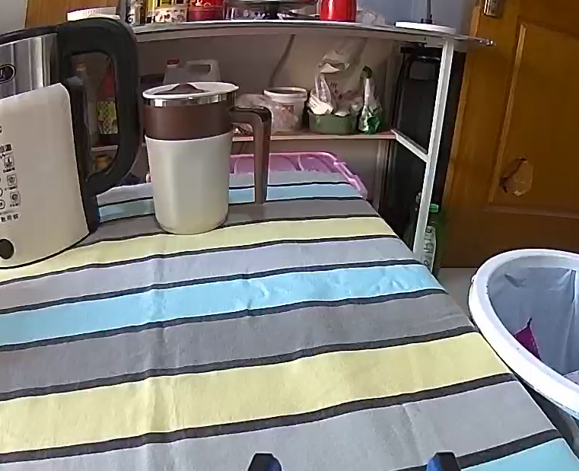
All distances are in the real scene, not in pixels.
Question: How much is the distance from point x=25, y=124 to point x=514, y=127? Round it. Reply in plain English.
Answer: Roughly 127 centimetres in a straight line.

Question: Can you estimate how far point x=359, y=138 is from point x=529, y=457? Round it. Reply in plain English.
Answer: About 124 centimetres apart.

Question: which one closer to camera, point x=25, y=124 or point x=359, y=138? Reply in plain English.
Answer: point x=25, y=124

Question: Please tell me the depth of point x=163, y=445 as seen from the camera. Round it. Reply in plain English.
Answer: About 22 centimetres from the camera.

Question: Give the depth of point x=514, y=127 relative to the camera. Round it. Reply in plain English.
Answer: Estimated at 126 centimetres.

